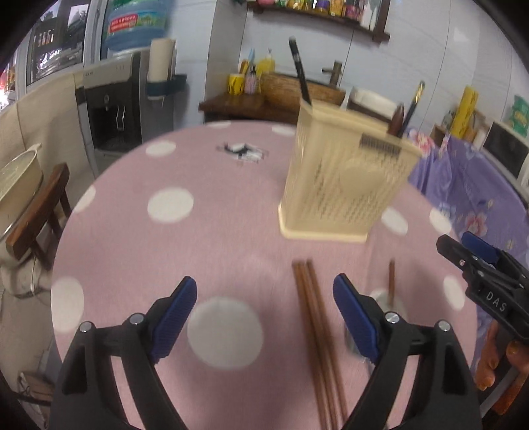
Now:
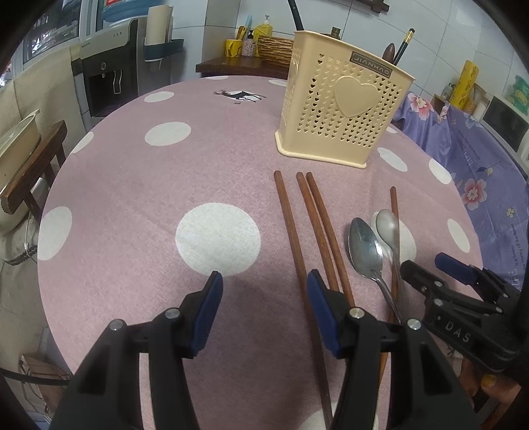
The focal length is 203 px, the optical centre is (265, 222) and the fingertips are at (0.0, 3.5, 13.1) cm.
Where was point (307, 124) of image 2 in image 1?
[311, 207]
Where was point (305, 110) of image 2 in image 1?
[309, 194]
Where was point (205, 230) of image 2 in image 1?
[212, 325]
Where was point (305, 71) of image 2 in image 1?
[311, 157]
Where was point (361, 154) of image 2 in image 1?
[363, 229]
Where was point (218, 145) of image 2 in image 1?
[221, 224]
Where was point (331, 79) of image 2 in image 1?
[337, 164]
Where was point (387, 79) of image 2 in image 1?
[395, 157]
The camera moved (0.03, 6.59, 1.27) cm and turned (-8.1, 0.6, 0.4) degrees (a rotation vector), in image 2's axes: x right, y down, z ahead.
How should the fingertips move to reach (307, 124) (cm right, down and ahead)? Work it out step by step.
Same point in image 1: (311, 207)
Lens distortion: too large to triangulate
Depth by eye ~ 21.1 cm
Right of the camera ~ 4.9 cm
Down from the camera ~ -11.4 cm
From the fingertips = (right, down, depth) - fingertips = (4.9, -11.4, 21.1) - (0.0, 3.5, 13.1) = (4.9, -14.9, 8.0) cm
Between the fingers? no
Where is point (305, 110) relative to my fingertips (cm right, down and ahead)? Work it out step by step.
Same point in image 1: (309, 194)
Lens distortion: too large to triangulate
Depth by eye ~ 19.6 cm
Right of the camera ~ 4.4 cm
Down from the camera ~ -12.3 cm
From the fingertips = (right, down, depth) - fingertips = (4.4, -12.3, 19.6) - (0.0, 3.5, 13.1) = (4.4, -15.8, 6.5) cm
Between the fingers? no
